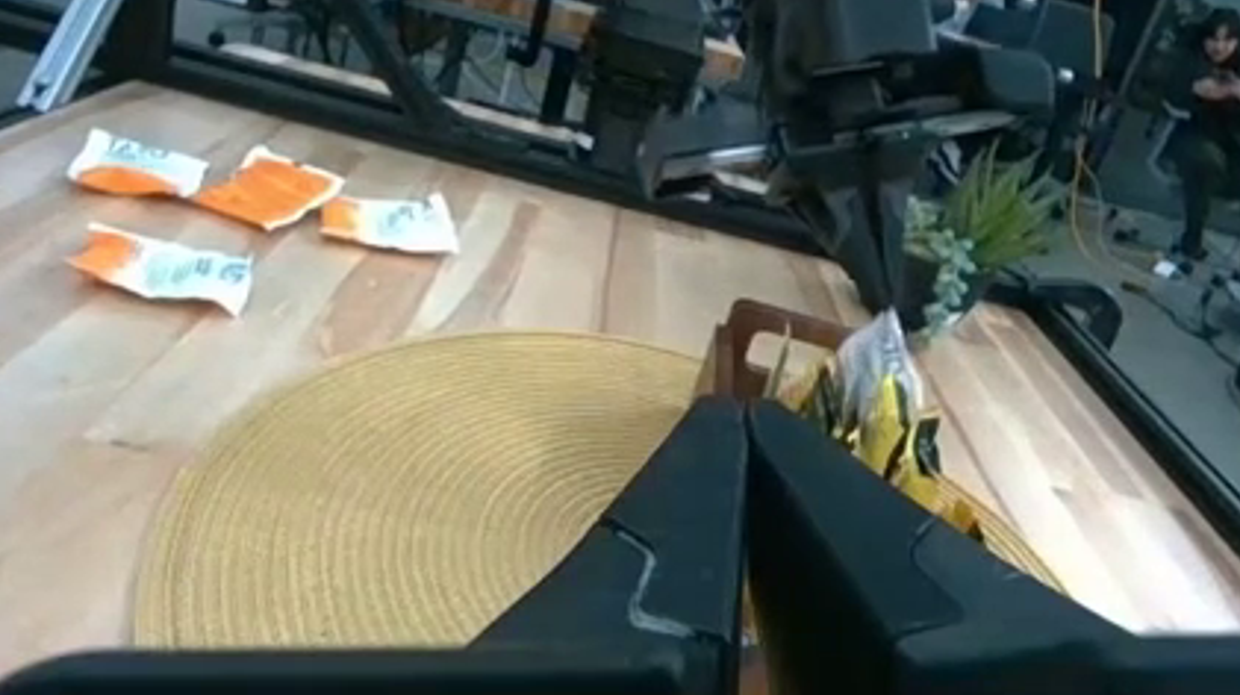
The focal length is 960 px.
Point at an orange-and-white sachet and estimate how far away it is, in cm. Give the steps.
Position in the image: (151, 266)
Opposite edges: (82, 252), (249, 289)
Size in pixels = √((249 − 82)² + (289 − 252)²) = 171 px
Actual size ≈ 7.7 cm
Distance = focal length × actual size / size in pixels = 960 × 7.7 / 171 = 43.2 cm
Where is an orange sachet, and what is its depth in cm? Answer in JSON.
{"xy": [275, 189], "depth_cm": 56.8}
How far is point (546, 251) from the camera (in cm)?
61.6
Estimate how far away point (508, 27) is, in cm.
164.0
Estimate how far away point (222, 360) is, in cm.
40.6
